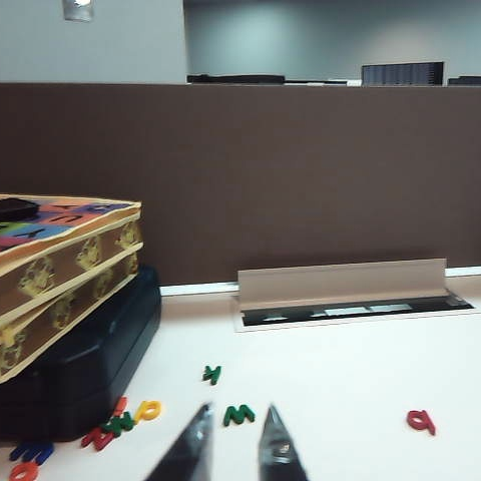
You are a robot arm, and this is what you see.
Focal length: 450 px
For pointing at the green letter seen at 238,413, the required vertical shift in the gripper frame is down.
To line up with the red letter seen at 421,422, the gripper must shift right.
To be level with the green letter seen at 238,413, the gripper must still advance 26.3 centimetres.
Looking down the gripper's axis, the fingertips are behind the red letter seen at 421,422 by 25.3 centimetres.
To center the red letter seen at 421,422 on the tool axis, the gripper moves 14.8 centimetres to the right and 30.5 centimetres down.
